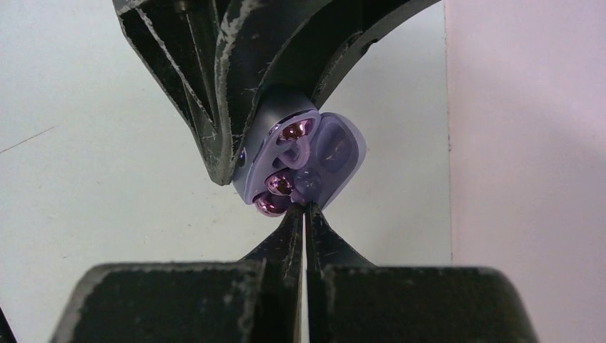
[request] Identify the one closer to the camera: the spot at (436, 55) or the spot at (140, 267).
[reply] spot at (140, 267)
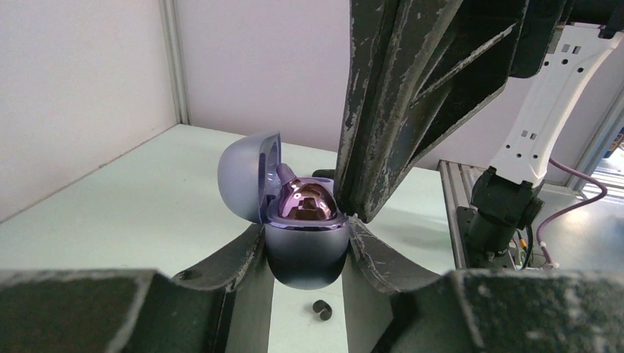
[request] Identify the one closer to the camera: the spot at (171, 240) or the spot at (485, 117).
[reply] spot at (171, 240)
